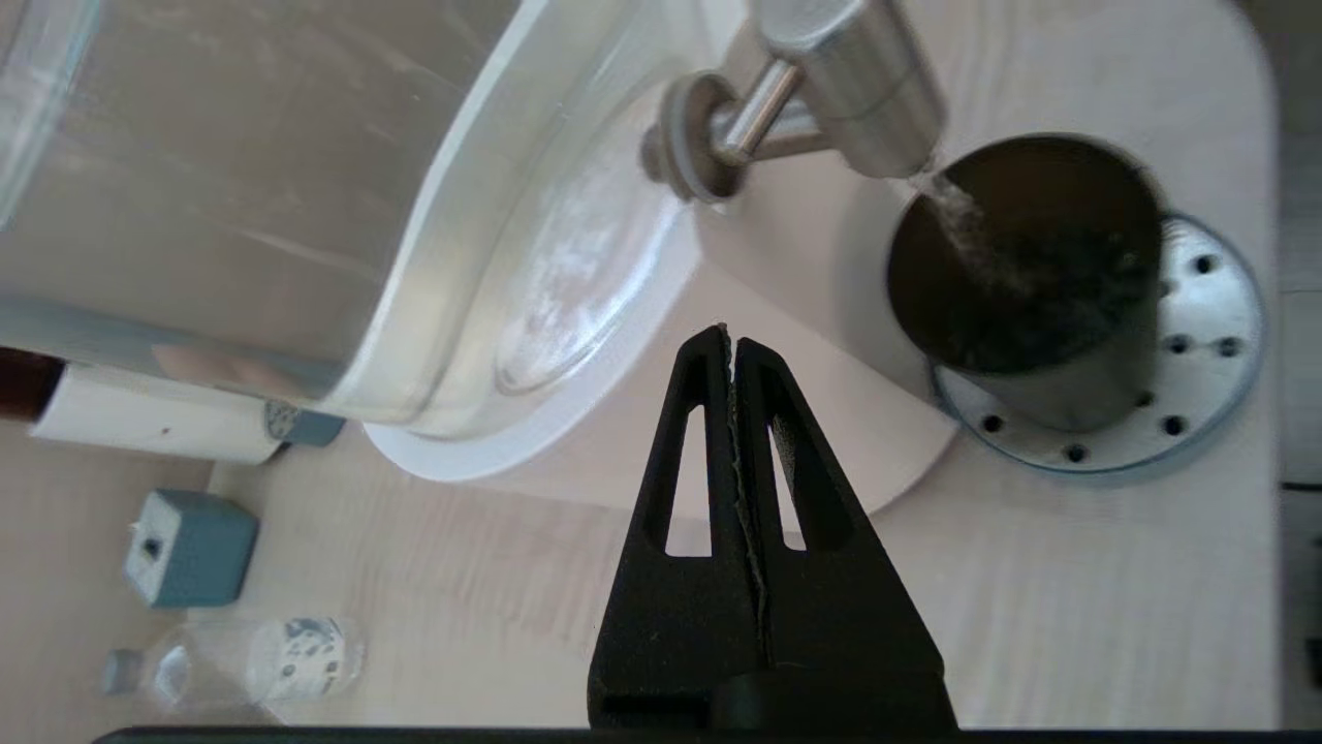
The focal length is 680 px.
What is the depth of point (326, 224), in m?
0.146
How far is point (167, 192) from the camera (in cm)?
12.4
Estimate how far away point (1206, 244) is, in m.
0.257
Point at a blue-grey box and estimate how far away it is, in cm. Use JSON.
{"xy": [192, 549], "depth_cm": 77.6}
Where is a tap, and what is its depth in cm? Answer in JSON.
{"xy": [857, 83], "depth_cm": 13.3}
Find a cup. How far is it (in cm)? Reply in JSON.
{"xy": [1034, 256], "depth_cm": 22.7}
